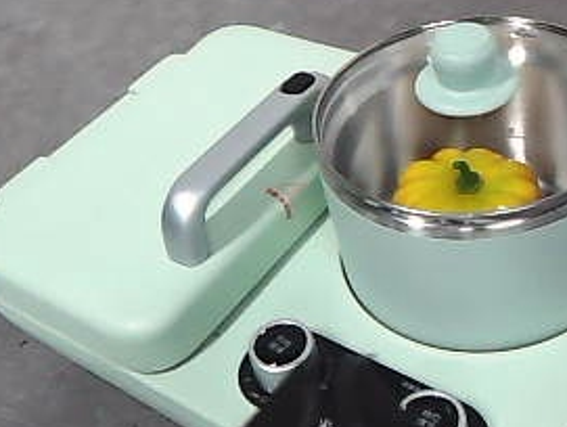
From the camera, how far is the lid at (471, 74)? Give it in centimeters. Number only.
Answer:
42.9
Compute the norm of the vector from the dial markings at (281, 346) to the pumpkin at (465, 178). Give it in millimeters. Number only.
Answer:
124
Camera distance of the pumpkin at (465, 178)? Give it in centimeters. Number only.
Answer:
47.0
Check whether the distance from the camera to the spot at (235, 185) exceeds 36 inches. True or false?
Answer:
False
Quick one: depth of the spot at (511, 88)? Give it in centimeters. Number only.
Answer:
43.5
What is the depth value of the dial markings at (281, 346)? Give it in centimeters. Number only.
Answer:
46.7
